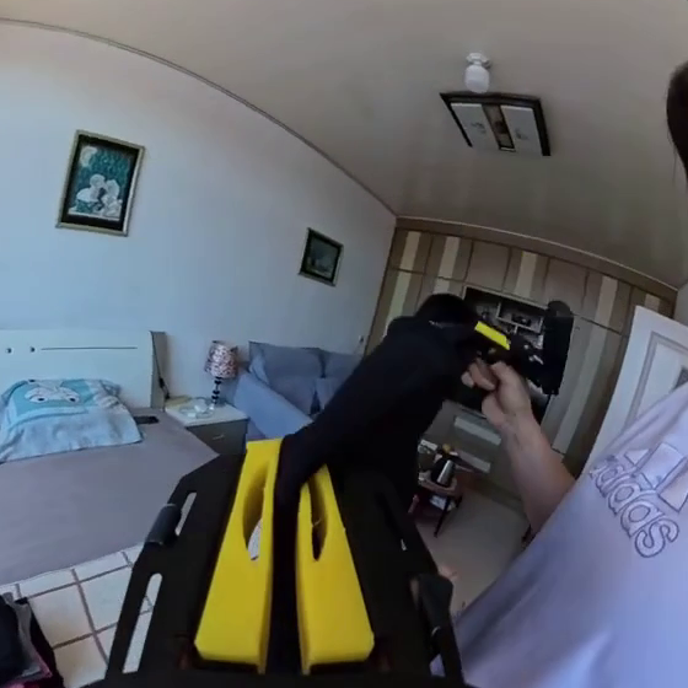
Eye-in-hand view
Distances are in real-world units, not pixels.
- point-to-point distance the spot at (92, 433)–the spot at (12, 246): 1.20 m
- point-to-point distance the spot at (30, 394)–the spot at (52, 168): 1.32 m
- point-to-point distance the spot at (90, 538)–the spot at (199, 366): 1.85 m
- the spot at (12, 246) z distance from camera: 1.35 m
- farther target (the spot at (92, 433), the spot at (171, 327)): The spot at (171, 327)
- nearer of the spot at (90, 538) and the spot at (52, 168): The spot at (90, 538)
